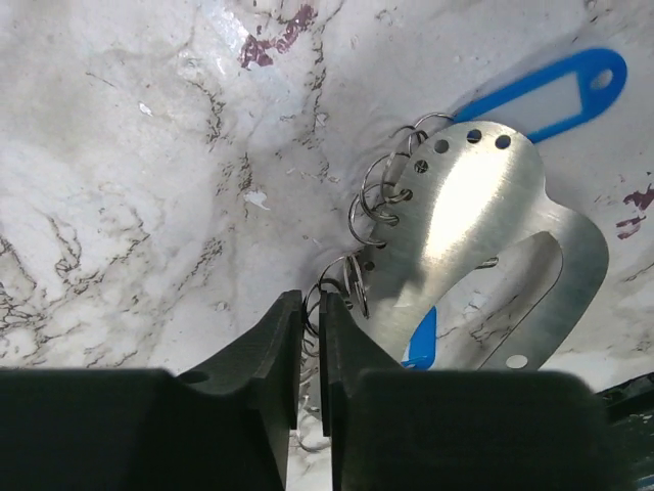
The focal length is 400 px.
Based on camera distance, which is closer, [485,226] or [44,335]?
[485,226]

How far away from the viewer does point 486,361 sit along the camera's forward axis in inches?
6.99

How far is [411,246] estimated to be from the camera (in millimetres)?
142

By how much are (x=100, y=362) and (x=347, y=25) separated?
178mm

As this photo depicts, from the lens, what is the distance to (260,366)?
0.258 ft

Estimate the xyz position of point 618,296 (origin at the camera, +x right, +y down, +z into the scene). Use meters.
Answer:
(0.116, 0.018, 0.159)

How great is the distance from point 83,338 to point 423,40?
18.1 centimetres

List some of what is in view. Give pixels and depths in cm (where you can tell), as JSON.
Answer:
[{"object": "keyring", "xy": [347, 279]}, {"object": "flat metal plate", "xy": [480, 195], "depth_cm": 13.1}]

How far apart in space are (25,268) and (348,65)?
14.7 centimetres

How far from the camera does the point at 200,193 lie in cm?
13.9

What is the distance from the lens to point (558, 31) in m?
0.110

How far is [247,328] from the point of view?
0.565 ft

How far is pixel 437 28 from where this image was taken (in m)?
0.110

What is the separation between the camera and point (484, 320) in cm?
16.7

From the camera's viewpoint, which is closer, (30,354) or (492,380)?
(492,380)

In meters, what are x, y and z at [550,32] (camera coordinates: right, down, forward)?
(0.061, -0.060, 0.110)

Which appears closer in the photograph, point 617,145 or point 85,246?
point 617,145

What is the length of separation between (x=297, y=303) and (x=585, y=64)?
0.111m
